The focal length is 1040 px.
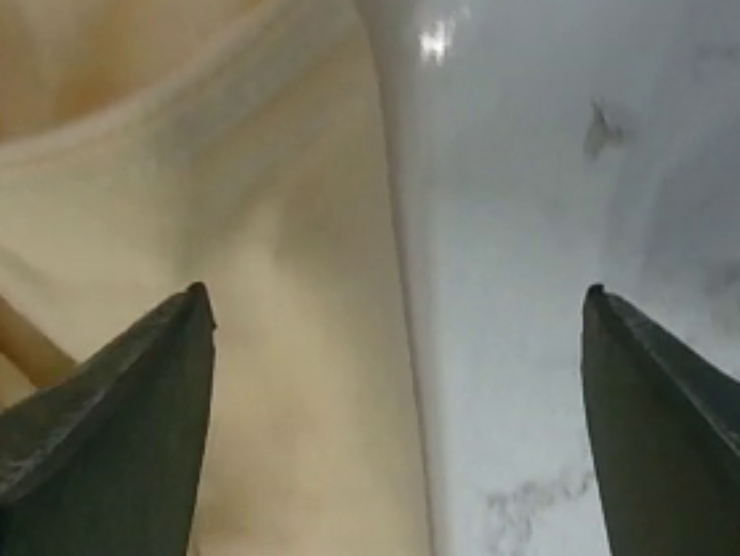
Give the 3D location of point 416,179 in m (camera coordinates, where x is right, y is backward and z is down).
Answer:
(0.007, -0.164, -0.016)

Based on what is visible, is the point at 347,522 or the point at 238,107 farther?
the point at 347,522

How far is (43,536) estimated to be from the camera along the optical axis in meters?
0.085

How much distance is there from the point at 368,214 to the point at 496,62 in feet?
0.105

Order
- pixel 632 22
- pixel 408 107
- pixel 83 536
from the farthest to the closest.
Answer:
pixel 408 107 > pixel 632 22 > pixel 83 536

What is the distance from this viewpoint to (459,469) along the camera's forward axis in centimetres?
19.1

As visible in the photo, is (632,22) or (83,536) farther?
(632,22)

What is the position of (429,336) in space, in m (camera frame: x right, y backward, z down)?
(0.010, -0.178, 0.010)

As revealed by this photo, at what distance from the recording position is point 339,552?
19.9cm

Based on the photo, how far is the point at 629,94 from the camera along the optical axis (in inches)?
5.56

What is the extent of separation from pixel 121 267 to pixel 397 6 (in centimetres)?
5.7

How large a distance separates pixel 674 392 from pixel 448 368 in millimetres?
76

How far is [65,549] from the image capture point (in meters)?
0.090

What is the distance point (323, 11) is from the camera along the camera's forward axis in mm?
141

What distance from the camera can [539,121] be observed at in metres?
0.149

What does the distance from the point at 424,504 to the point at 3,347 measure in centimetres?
8.3

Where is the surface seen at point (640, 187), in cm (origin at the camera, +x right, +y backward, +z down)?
(3.9, -14.7, -1.3)

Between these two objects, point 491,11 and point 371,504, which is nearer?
point 491,11

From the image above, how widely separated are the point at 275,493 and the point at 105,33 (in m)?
0.089

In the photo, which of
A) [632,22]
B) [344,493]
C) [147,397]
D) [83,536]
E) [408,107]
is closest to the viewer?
[83,536]

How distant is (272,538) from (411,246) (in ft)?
0.222

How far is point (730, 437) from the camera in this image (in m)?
0.094

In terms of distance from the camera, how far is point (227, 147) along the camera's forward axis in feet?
0.481
